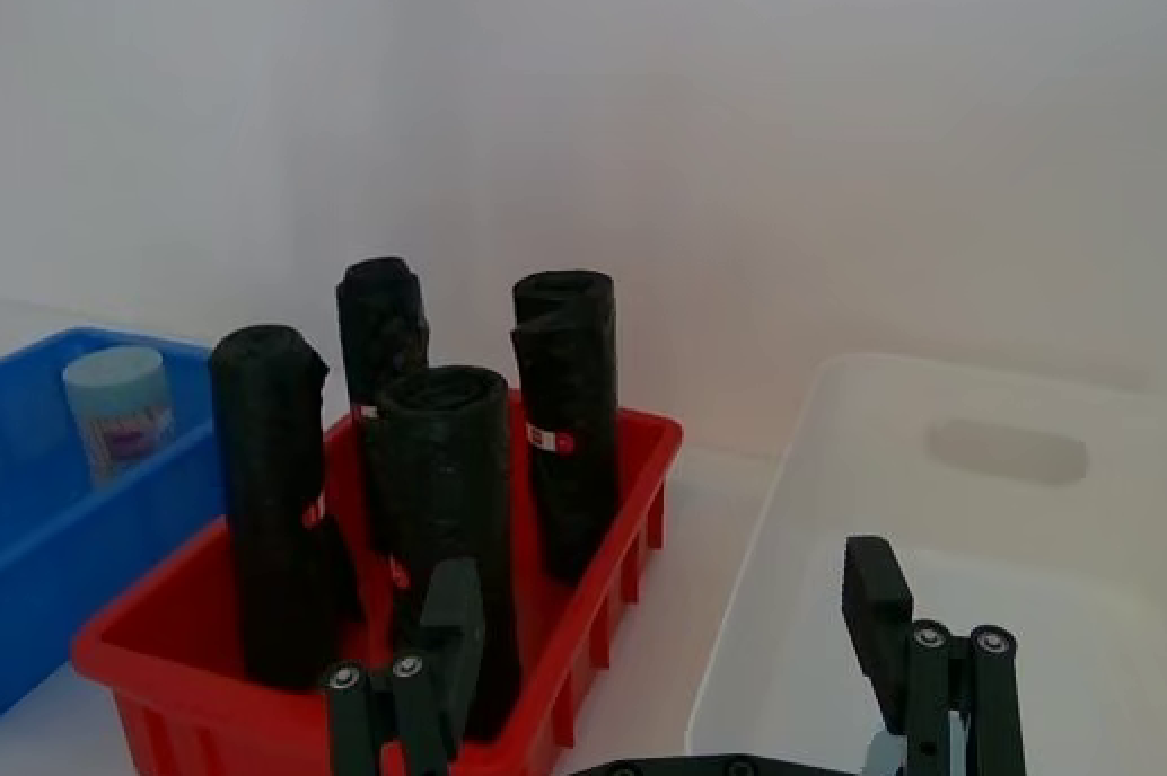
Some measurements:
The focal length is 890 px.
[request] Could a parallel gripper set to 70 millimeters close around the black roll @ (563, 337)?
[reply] yes
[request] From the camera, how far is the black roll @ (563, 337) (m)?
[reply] roughly 0.398 meters
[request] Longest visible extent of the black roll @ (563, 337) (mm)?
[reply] roughly 157 millimeters
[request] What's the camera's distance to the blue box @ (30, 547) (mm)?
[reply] roughly 372 millimeters
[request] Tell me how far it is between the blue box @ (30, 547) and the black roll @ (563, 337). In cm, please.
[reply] roughly 24.1 centimeters
